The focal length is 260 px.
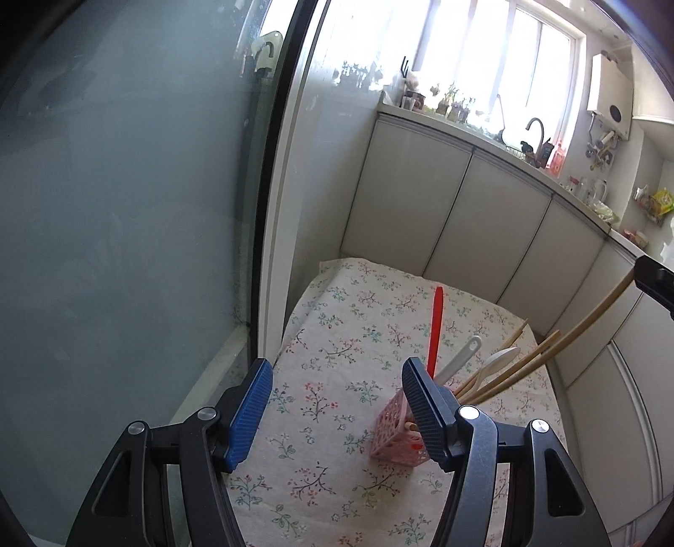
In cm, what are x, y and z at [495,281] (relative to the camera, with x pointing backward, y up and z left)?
(-103.0, 6.5, -71.6)

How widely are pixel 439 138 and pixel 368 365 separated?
34.96 inches

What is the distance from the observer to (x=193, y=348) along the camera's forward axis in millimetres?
172

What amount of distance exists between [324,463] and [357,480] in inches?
1.75

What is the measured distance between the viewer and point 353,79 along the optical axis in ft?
1.59

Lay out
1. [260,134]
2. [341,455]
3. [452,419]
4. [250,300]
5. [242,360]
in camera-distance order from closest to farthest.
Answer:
1. [452,419]
2. [260,134]
3. [250,300]
4. [242,360]
5. [341,455]

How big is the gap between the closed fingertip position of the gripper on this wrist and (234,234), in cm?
12.5

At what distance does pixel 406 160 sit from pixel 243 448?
1.06 meters

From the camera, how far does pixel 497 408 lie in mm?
380

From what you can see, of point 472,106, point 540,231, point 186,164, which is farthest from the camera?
point 472,106

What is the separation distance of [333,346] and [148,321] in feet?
1.07

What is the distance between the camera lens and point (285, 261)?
0.841 ft

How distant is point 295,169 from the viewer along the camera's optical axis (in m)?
0.19

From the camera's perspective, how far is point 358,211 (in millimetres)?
1083

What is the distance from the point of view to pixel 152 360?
126mm

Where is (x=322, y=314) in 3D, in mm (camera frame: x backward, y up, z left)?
(-448, -33, 27)

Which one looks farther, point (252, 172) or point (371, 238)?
point (371, 238)

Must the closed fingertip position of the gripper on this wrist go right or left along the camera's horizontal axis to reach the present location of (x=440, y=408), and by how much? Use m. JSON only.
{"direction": "right", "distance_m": 0.035}

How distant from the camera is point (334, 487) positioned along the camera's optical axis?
0.24 metres

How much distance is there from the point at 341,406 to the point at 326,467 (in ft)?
0.30

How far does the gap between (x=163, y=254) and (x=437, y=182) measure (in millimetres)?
1022

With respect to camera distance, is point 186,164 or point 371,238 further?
point 371,238

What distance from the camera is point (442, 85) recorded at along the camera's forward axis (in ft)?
3.50

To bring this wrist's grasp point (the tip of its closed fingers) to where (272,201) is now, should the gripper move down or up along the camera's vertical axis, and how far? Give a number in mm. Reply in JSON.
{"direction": "up", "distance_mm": 102}

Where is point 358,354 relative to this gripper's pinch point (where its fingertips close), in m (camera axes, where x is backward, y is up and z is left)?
(-0.292, -0.062, -0.033)

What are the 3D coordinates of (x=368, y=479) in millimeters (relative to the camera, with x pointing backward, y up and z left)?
(-257, -224, -36)
